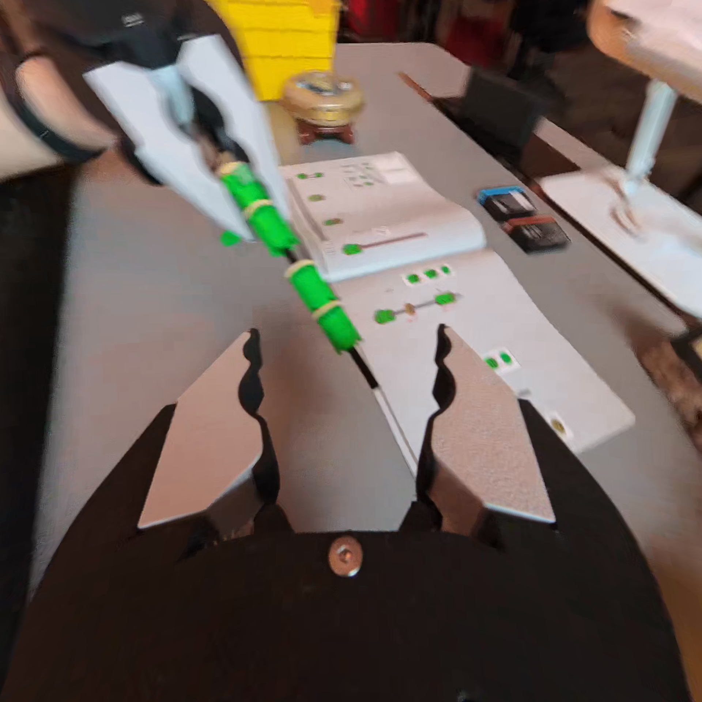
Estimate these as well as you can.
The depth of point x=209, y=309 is 23.5 cm.
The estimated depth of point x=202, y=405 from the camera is 8.7 cm.
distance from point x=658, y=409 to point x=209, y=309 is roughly 35.6 cm
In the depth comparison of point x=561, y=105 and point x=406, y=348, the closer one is point x=406, y=348.
